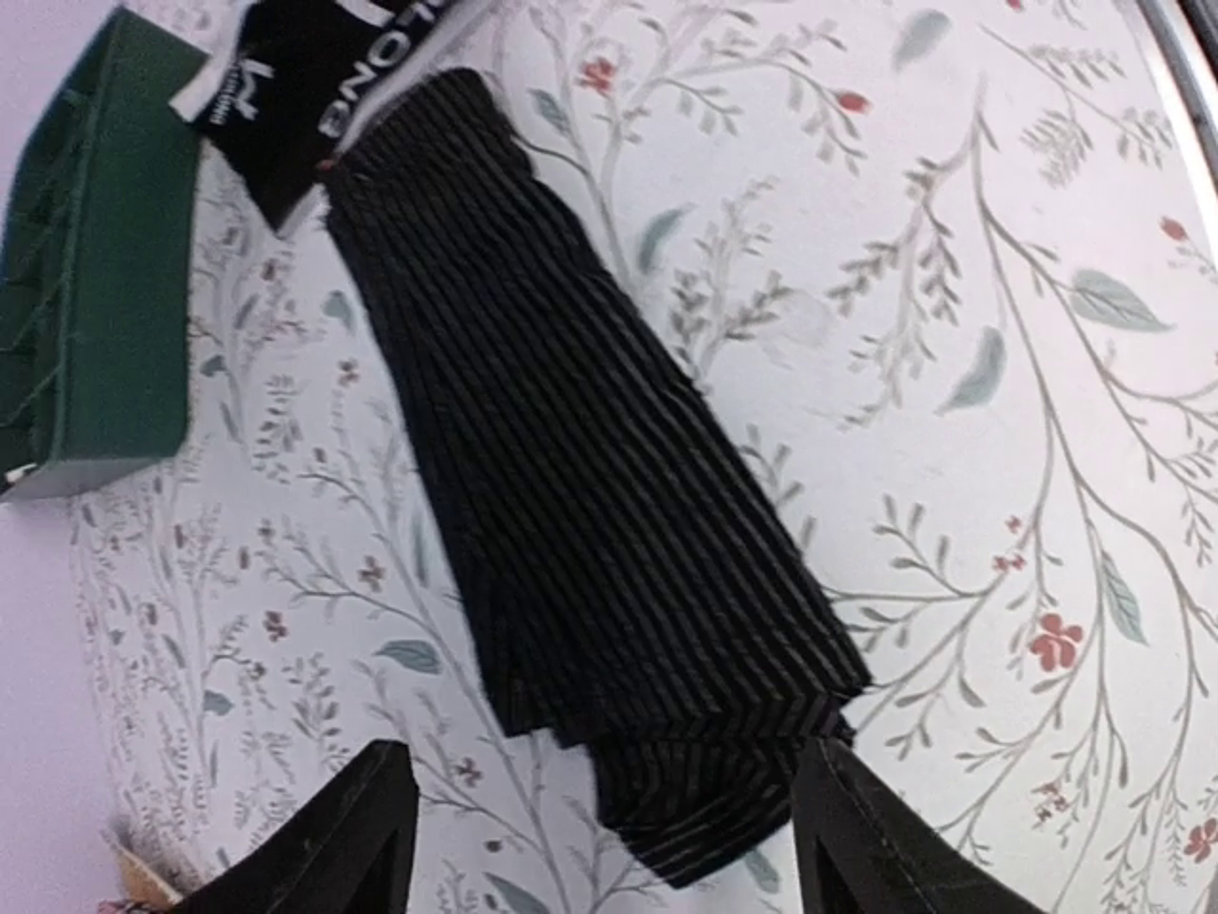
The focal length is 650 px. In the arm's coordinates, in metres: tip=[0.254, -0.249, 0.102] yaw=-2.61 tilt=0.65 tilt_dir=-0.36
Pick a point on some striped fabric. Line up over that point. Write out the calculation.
Striped fabric: at (653, 623)
Where the gripper would land: (728, 660)
Offset right in the image: about -0.022 m
Offset up in the image: about 0.007 m
Image right, in the arm's axes = (cos(yaw), sin(yaw)) = (cos(-2.61), sin(-2.61)) = (-0.862, -0.507)
Image up, in the arm's axes = (-sin(yaw), cos(yaw)) = (0.507, -0.862)
Move = offset right * image right + offset up * image up = -0.022 * (-0.862, -0.507) + 0.007 * (0.507, -0.862) = (0.023, 0.005) m
New position = tip + move = (0.254, -0.249) + (0.023, 0.005) = (0.277, -0.244) m
Distance to move = sqrt(0.023^2 + 0.005^2) = 0.024 m
Lined up already (within 0.02 m)? 0.024 >= 0.02, so no
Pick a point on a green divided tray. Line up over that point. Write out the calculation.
Green divided tray: at (96, 258)
Where the gripper would land: (728, 660)
Offset right in the image: about -0.308 m
Offset up in the image: about 0.159 m
Image right, in the arm's axes = (cos(yaw), sin(yaw)) = (cos(-2.61), sin(-2.61)) = (-0.862, -0.507)
Image up, in the arm's axes = (-sin(yaw), cos(yaw)) = (0.507, -0.862)
Move = offset right * image right + offset up * image up = -0.308 * (-0.862, -0.507) + 0.159 * (0.507, -0.862) = (0.346, 0.019) m
New position = tip + move = (0.254, -0.249) + (0.346, 0.019) = (0.600, -0.230) m
Distance to move = sqrt(0.346^2 + 0.019^2) = 0.347 m
Lined up already (within 0.02 m)? 0.347 >= 0.02, so no
